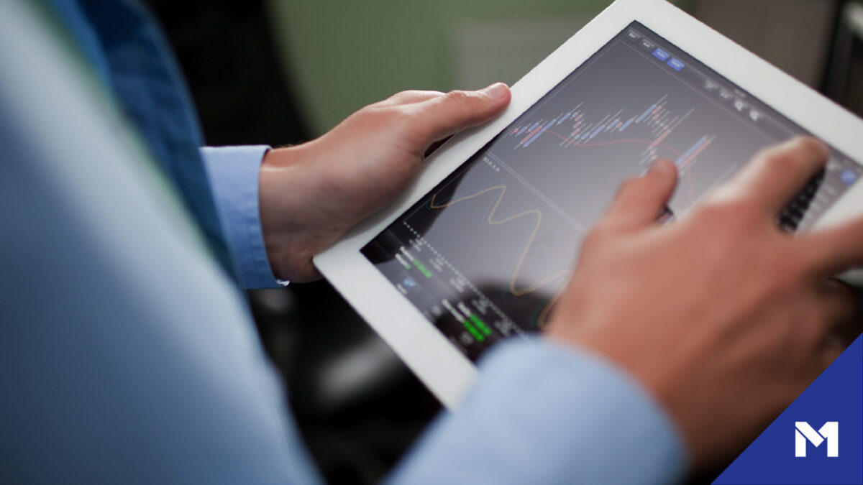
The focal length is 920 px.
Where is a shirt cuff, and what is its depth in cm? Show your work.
Pixel: (241, 209)
Edge pixels: (227, 146), (256, 287)
Apparent span = √((256 - 227)² + (287 - 146)²) = 144 px
Physical span ≈ 6.9 cm
Depth = focal length × physical span / apparent span = 920 × 6.9 / 144 = 44.1 cm
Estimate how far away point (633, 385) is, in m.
0.292
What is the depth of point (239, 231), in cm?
44.5
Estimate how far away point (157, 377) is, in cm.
26.3
